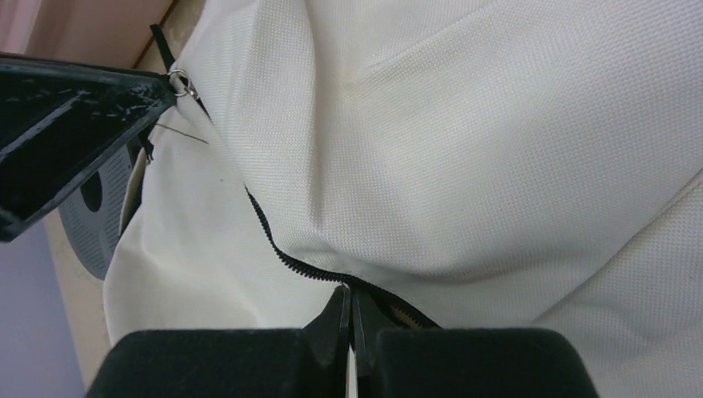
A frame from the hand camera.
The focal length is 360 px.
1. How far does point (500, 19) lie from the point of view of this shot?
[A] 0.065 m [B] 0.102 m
B
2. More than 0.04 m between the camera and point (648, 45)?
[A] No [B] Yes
B
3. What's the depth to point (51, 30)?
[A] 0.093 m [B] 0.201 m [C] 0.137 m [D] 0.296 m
D
